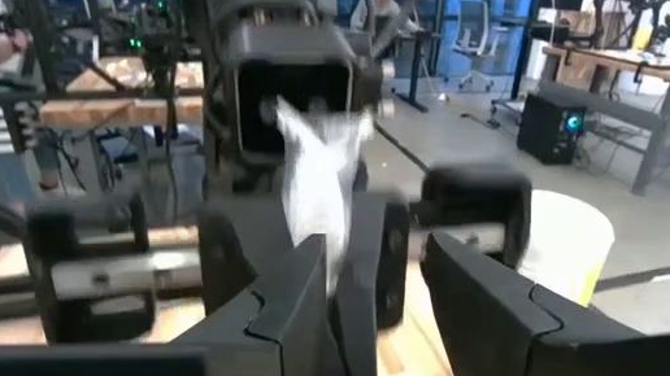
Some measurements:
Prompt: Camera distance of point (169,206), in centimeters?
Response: 234.0

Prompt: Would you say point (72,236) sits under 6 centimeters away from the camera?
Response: No.

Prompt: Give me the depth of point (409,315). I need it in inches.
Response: 22.8

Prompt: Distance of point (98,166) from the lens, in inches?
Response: 61.1

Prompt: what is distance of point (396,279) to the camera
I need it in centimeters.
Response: 15.5

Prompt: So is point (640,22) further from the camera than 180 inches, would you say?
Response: No.

